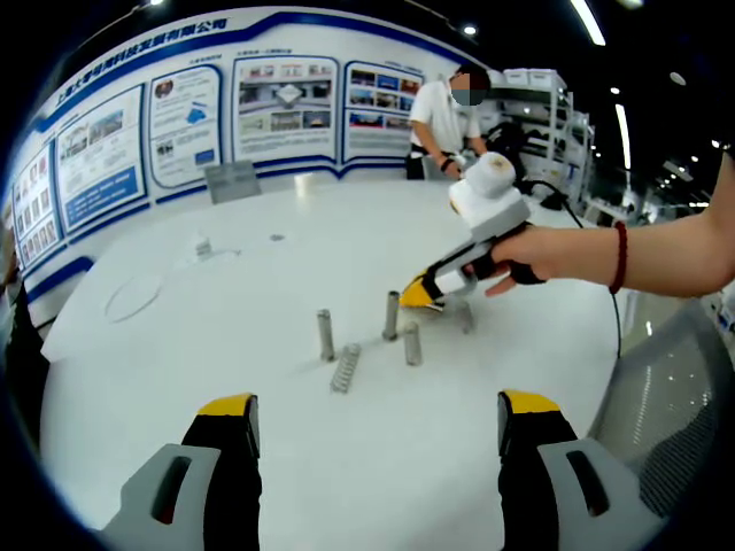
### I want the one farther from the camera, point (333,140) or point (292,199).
Point (333,140).

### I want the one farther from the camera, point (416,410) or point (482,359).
Point (482,359).

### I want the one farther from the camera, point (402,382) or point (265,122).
Point (265,122).

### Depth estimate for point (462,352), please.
245 mm.

